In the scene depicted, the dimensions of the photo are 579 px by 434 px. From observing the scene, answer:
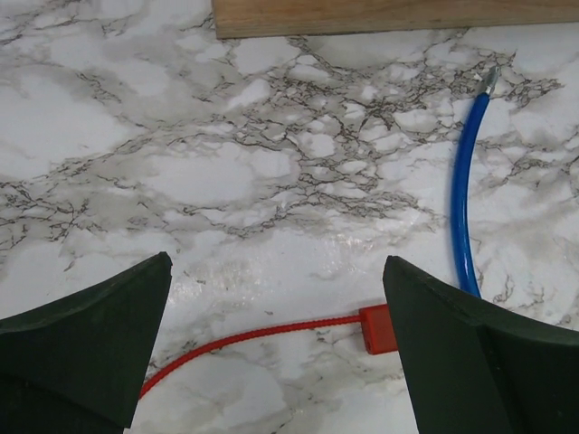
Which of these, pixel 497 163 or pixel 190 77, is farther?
pixel 497 163

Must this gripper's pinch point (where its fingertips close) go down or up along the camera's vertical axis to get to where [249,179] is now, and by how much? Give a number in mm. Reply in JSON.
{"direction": "up", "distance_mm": 52}

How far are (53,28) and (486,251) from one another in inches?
15.71

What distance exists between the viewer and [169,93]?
0.938ft

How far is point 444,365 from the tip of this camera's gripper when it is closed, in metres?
0.08

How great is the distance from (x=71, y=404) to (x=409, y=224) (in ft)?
0.84

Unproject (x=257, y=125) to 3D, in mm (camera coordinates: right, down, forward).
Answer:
(-28, -79, 290)

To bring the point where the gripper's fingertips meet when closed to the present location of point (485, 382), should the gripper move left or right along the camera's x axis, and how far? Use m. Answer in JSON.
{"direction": "right", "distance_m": 0.046}

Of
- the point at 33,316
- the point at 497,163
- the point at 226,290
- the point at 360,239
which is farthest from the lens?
the point at 497,163

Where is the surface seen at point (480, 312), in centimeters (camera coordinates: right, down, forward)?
(4.6, 2.2, 8.7)

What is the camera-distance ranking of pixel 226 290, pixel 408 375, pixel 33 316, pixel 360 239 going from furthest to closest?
pixel 360 239
pixel 226 290
pixel 408 375
pixel 33 316

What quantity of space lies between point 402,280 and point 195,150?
205mm

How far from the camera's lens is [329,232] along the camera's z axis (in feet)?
0.91

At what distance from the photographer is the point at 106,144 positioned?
26.9 cm

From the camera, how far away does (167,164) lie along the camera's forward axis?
27.2 centimetres

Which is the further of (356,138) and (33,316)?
(356,138)

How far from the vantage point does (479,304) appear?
93 mm

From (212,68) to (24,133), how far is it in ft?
0.49

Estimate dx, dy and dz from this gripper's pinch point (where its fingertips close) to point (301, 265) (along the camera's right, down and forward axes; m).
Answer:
(0.014, 0.015, 0.120)

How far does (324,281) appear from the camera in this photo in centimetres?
26.8

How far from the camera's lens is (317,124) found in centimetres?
29.8

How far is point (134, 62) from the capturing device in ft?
0.94

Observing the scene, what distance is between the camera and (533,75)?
1.121ft

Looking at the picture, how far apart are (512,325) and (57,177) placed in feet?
0.96

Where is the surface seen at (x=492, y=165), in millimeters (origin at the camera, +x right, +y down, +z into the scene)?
(178, -49, 312)

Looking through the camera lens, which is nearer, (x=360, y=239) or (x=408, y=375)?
(x=408, y=375)

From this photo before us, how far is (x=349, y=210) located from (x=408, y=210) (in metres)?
0.05
